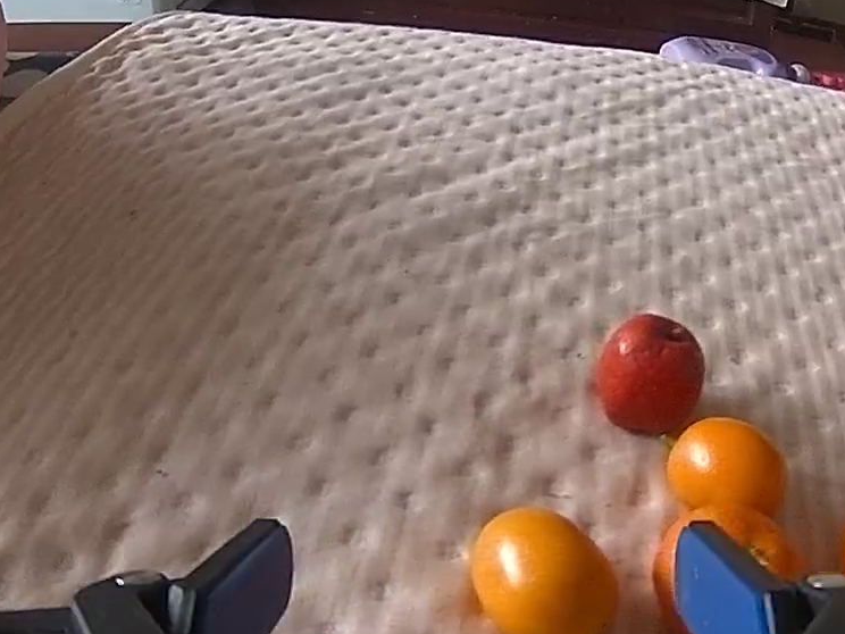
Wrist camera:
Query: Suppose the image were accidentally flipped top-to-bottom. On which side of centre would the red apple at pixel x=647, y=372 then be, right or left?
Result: right
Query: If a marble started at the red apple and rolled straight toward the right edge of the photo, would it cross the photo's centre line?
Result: no
